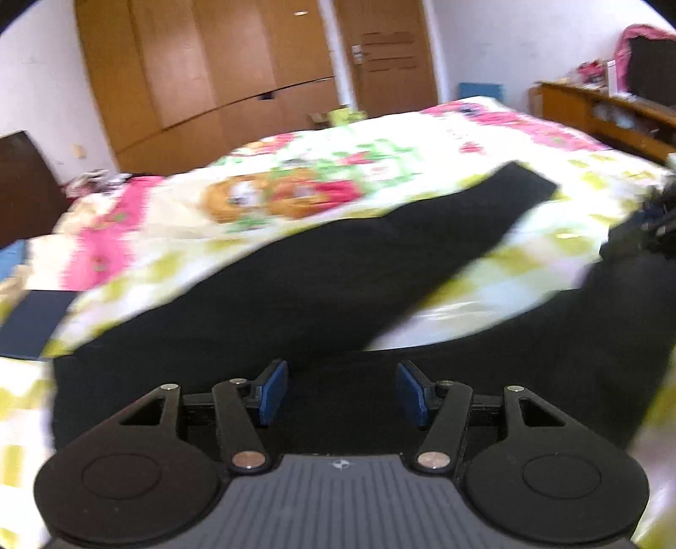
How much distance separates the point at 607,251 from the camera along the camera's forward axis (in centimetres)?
29.5

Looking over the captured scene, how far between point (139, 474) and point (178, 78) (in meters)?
2.336

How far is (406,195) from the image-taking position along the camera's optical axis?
19.41 inches

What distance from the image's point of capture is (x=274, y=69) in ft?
5.596

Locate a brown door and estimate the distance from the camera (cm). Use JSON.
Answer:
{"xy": [384, 58], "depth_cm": 234.3}

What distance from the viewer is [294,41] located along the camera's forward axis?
5.316ft

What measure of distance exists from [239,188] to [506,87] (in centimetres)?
255.5

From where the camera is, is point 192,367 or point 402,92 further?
point 402,92

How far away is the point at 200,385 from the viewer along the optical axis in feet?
0.811

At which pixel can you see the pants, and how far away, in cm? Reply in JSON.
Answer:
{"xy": [320, 295], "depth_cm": 30.9}

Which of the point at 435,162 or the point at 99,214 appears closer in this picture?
the point at 435,162

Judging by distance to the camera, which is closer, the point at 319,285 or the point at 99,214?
the point at 319,285

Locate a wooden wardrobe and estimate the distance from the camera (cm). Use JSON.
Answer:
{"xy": [203, 71], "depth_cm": 155.8}

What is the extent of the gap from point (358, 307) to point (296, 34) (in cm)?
223.5

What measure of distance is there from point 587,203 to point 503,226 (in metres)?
0.197

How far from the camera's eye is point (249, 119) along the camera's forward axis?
1.867 m

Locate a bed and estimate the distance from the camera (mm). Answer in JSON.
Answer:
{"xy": [380, 139], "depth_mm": 809}

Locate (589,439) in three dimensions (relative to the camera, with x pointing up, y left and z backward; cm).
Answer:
(-3.7, -6.3, -5.4)

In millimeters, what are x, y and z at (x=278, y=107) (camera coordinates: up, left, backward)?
(1300, 429, -1880)

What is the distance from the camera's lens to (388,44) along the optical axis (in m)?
2.264

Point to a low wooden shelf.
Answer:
(604,110)

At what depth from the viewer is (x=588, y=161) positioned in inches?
20.63
